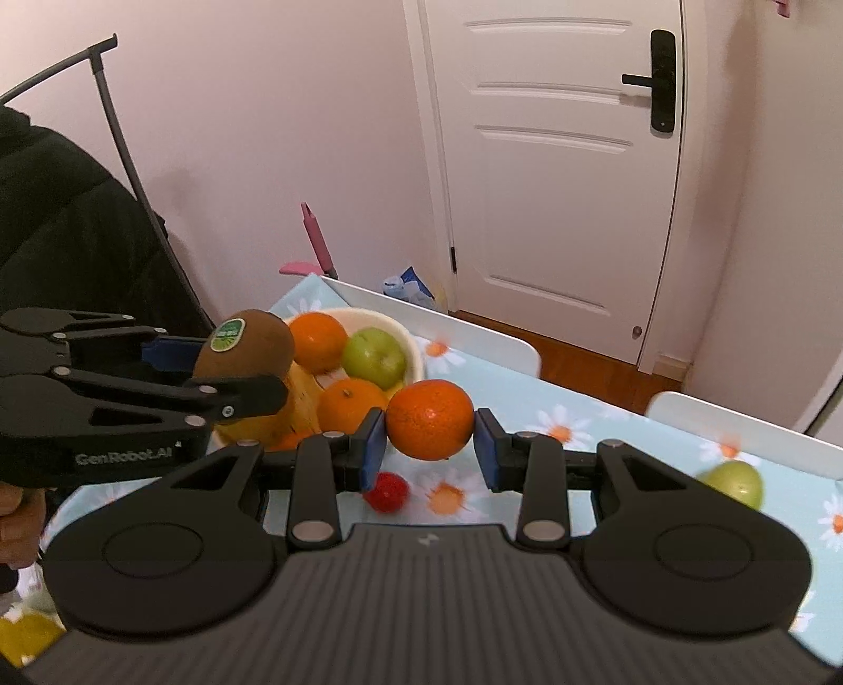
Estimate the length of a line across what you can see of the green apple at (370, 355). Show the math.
True size: about 5.4 cm
Edges: (345, 345), (405, 369)
Apparent size = sqrt((405 - 345)^2 + (369 - 345)^2) = 65 px
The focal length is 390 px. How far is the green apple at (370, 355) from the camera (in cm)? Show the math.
Depth = focal length * true size / apparent size = 390 * 5.4 / 65 = 32.4 cm
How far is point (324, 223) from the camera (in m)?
1.025
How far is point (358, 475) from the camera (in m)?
0.094
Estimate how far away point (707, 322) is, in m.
1.014
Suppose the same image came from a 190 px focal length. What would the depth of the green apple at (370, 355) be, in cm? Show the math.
Depth = focal length * true size / apparent size = 190 * 5.4 / 65 = 15.8 cm
